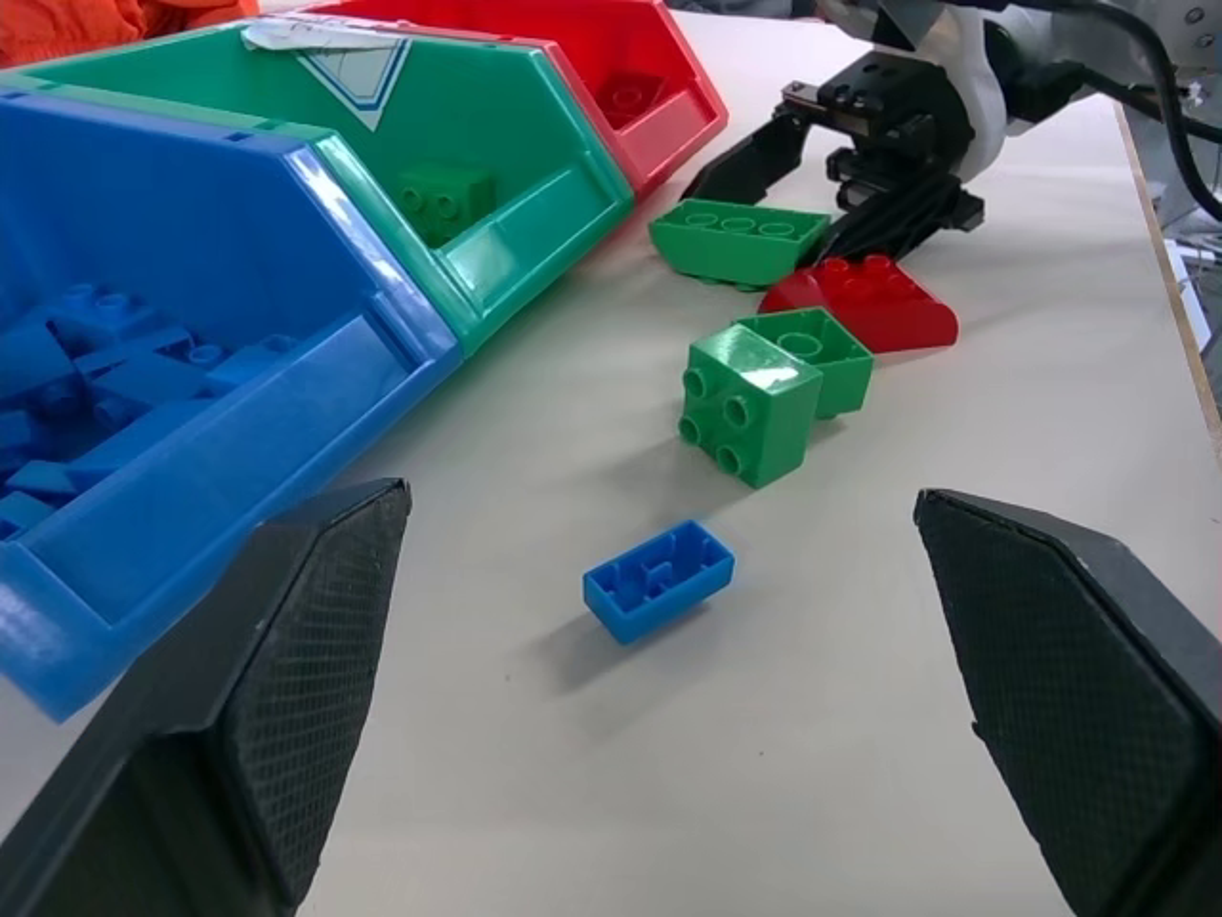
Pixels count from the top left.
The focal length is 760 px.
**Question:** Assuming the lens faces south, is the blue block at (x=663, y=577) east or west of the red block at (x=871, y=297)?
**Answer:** East

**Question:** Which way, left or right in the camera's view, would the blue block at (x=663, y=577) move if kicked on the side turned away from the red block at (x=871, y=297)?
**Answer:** Right

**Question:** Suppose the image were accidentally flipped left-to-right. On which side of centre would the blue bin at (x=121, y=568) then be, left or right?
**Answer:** Right

